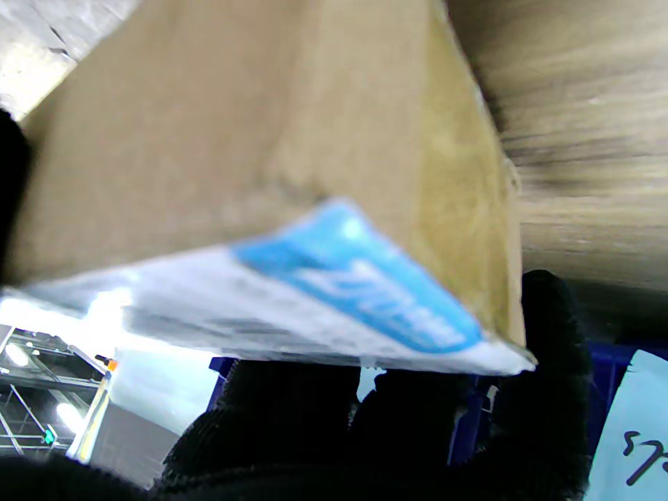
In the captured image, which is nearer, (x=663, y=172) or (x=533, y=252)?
(x=663, y=172)

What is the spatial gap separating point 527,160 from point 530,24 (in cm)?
4.3

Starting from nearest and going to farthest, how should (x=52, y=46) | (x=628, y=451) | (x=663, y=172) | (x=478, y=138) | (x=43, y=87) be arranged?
1. (x=478, y=138)
2. (x=663, y=172)
3. (x=52, y=46)
4. (x=43, y=87)
5. (x=628, y=451)

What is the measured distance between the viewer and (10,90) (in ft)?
0.53

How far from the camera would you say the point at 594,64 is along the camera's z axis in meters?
0.07

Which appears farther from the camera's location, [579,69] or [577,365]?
[577,365]

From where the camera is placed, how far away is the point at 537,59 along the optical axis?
3.05 inches

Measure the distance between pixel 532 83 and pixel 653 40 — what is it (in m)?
0.02

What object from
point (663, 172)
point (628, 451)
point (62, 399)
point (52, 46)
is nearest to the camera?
point (663, 172)

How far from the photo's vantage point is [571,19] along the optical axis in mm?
68

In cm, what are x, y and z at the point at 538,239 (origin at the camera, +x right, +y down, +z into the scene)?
(7.7, -0.4, 14.9)

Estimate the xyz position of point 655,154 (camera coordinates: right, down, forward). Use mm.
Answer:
(73, -22, 92)

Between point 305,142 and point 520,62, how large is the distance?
66 mm

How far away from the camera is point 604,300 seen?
0.623ft

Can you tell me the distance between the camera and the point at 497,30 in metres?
0.07

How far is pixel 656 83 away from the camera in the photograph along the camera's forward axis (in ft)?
0.25

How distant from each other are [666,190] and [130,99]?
0.407ft

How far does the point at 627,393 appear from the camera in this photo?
0.625 ft

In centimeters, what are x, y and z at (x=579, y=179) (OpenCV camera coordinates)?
(6.6, -1.9, 10.8)

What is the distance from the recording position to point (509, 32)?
74 mm

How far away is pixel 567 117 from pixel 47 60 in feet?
0.54

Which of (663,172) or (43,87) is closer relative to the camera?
(663,172)

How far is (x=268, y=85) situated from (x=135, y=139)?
0.074ft
